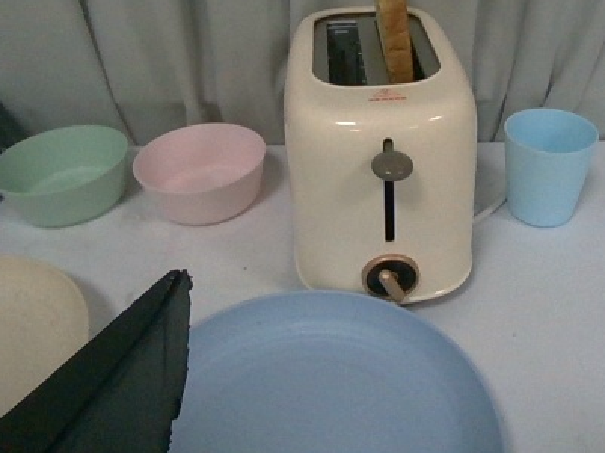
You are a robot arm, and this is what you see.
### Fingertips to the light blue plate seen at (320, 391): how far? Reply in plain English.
My estimate: 30.7 cm.

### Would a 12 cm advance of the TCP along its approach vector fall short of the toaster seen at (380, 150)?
Yes.

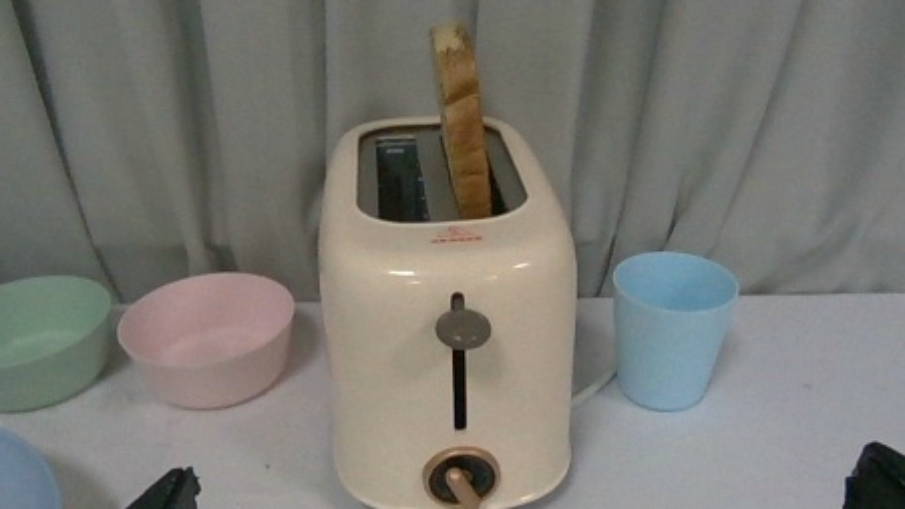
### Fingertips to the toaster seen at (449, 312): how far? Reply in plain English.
My estimate: 25.7 cm.

